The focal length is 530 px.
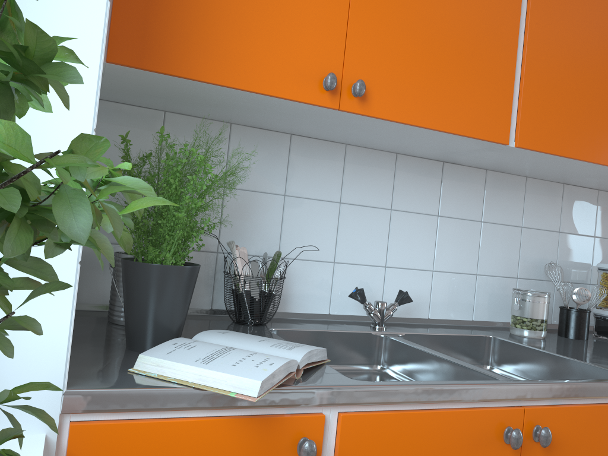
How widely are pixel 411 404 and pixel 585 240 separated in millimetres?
1445

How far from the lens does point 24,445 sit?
68 centimetres

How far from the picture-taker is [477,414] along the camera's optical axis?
1.00 metres

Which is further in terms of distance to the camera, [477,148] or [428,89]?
[477,148]

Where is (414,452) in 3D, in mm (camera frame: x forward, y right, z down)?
(945, 226, 414)

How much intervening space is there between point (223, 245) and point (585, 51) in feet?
3.89

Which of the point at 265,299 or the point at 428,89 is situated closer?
the point at 428,89

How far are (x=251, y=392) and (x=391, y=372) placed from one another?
0.77m

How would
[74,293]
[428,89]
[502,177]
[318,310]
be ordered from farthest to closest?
1. [502,177]
2. [318,310]
3. [428,89]
4. [74,293]

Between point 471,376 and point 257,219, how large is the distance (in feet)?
2.33

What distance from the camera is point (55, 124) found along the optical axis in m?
0.72

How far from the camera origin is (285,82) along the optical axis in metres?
1.18

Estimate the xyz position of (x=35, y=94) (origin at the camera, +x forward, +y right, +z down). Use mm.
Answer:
(229, -110, -56)

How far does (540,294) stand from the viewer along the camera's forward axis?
1669 mm

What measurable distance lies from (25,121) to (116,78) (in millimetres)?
487

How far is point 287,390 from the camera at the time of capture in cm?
85

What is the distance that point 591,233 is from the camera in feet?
6.72

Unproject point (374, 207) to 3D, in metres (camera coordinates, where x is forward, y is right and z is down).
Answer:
(1.69, 0.28, -0.05)

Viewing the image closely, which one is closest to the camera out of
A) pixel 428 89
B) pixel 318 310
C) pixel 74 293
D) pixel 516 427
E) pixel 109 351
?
pixel 74 293

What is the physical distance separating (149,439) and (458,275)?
1.31 metres

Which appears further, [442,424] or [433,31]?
[433,31]

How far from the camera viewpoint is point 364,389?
2.97 feet

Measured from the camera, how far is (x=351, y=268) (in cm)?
165
